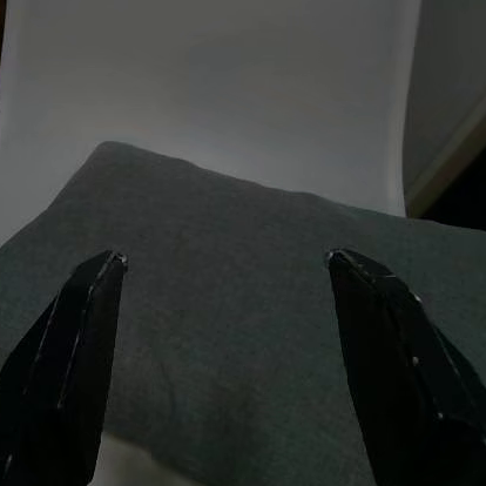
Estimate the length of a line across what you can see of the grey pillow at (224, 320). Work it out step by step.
True size ≈ 22.3 cm
Edge pixels: (188, 475), (256, 184)
Size in the image = √((256 - 188)² + (475 - 184)²) = 299 px
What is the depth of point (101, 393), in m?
0.09
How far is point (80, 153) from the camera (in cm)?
50.1
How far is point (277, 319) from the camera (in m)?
0.31
